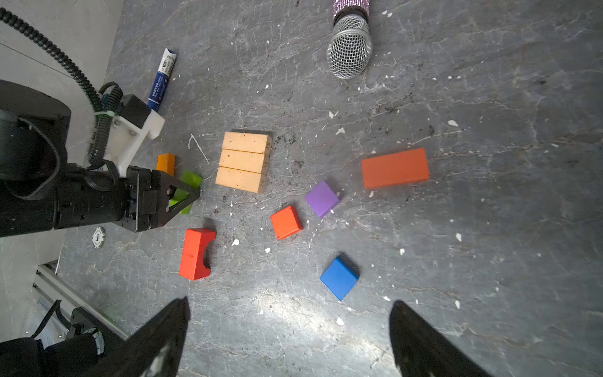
### If the camera were rotated 180 degrees about its viewing axis, would the microphone appear to the left of the gripper? Format: JSON
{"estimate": "yes"}

### If the centre marker had to be moved to sit on the orange block near 400,168, should the marker go right or left? Format: JSON
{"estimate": "right"}

### From the camera's point of view, which way should the gripper move to get away from the microphone, left or right? Format: JSON
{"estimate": "left"}

### If this photo were flipped upside down, would the microphone appear below the orange block near 400,168? Format: JSON
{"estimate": "yes"}

